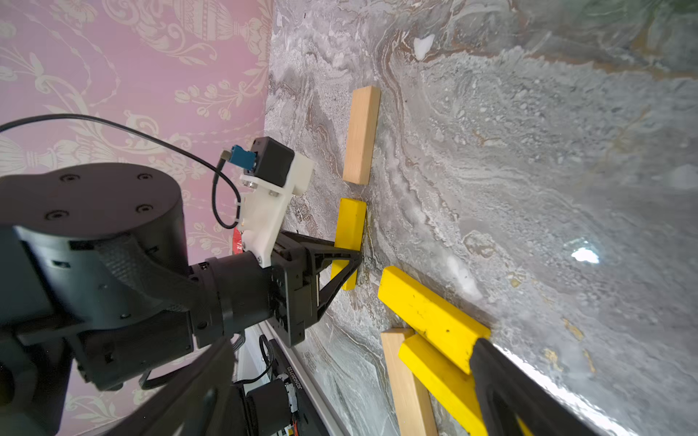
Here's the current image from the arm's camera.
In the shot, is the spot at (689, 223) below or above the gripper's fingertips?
The spot at (689, 223) appears above the gripper's fingertips in the shot.

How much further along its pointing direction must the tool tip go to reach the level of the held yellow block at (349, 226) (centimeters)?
The held yellow block at (349, 226) is 16.6 centimeters ahead.

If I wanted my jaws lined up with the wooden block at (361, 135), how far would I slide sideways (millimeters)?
Close to 11 millimeters to the right.

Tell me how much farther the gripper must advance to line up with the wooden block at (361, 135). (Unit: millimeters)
Estimated 191 millimeters.

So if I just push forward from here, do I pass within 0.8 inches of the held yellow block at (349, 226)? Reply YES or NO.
NO.

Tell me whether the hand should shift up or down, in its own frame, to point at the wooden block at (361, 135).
To aim directly at the wooden block at (361, 135), the end effector must shift, in its own frame, up.

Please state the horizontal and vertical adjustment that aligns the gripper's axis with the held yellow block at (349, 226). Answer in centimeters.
To center the held yellow block at (349, 226) on the tool axis, the gripper moves 0.1 centimeters to the left and 4.0 centimeters down.

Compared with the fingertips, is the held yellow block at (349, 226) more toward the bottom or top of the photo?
The held yellow block at (349, 226) is nearer the top of the photo than the fingertips.

